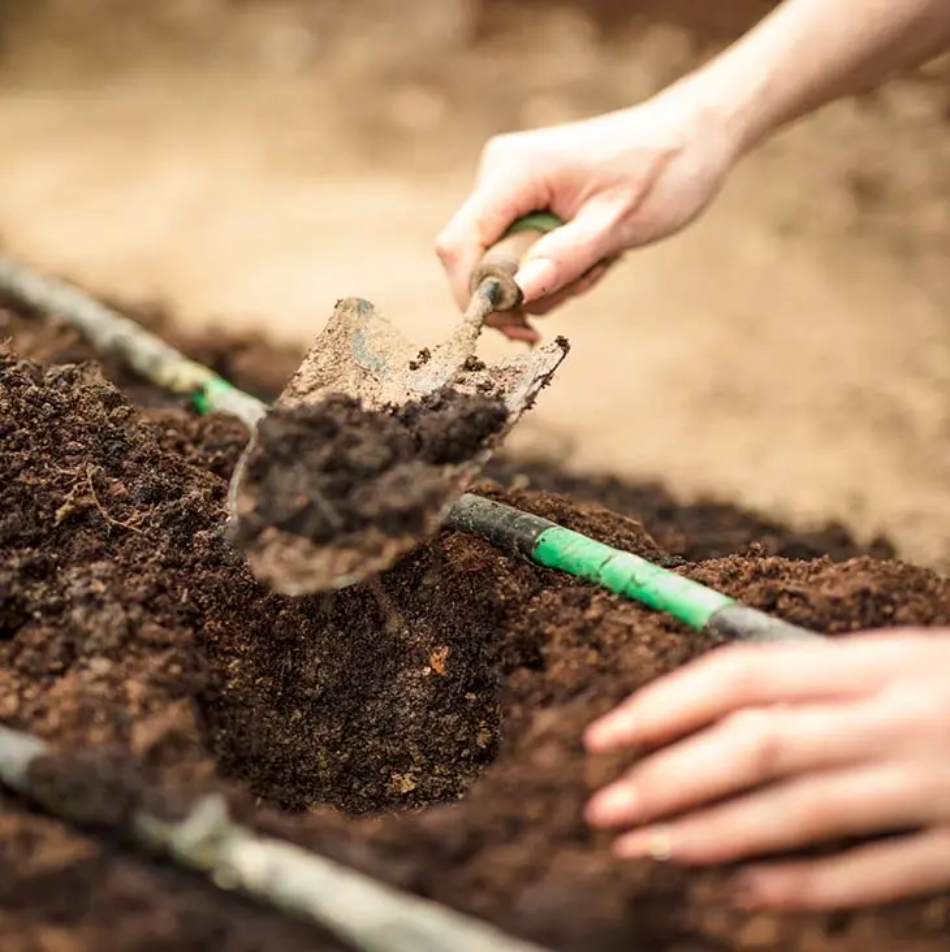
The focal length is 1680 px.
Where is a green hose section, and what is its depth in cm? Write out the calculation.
Pixel: (629, 575)
Edges: (535, 541), (733, 604)
Span in pixels = √((733 − 535)² + (604 − 541)²) = 208 px
Physical span ≈ 6.6 cm
Depth = focal length × physical span ÷ span in pixels = 1680 × 6.6 ÷ 208 = 53.3 cm
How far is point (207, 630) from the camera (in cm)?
53.7
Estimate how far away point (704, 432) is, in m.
0.819
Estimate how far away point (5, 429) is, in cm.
56.7
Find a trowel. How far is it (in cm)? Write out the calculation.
Pixel: (388, 389)
Edges: (255, 574), (560, 223)
Span in pixels = √((560 − 255)² + (574 − 223)²) = 465 px
Physical span ≈ 15.9 cm
Depth = focal length × physical span ÷ span in pixels = 1680 × 15.9 ÷ 465 = 57.4 cm
